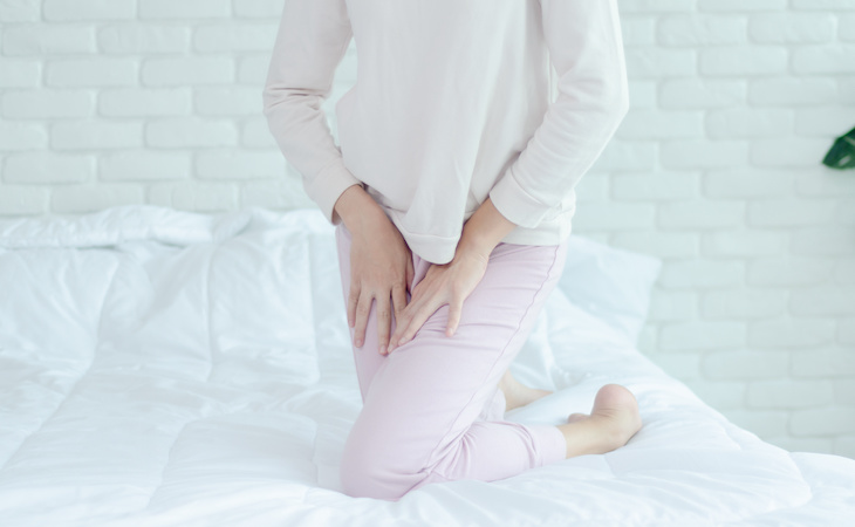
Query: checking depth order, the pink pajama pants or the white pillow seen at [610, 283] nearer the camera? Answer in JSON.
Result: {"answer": "pink pajama pants"}
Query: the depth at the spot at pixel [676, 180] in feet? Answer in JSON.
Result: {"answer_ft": 10.7}
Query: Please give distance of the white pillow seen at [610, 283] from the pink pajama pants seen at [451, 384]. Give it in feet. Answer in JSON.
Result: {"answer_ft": 4.1}
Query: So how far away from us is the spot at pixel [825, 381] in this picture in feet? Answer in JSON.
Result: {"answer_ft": 11.1}
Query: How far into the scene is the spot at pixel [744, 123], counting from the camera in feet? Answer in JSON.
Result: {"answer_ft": 10.6}
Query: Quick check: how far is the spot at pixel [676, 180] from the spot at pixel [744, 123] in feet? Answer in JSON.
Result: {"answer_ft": 0.8}
